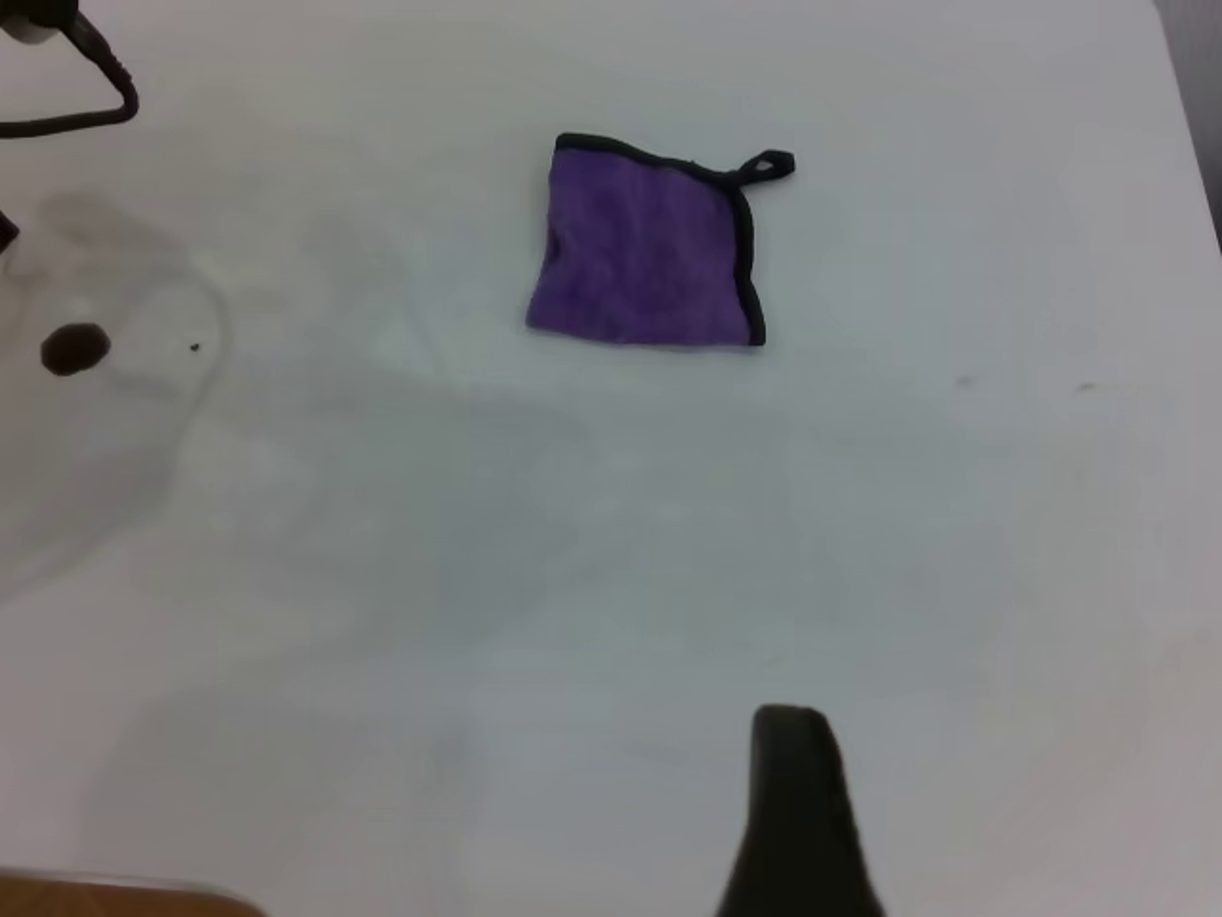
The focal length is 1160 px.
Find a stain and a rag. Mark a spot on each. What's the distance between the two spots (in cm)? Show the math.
Stain: at (77, 350), depth ≈ 55.5 cm
Rag: at (644, 247), depth ≈ 58.1 cm
Difference in the image plane ≈ 27.5 cm
Depth difference = 58.1 − 55.5 = 2.6 cm
Total distance = √(difference in the image plane² + depth difference²) = √(27.5² + 2.6²) = 27.6 cm
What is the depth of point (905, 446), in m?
0.546
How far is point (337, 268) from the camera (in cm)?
58.4
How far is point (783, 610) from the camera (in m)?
0.504
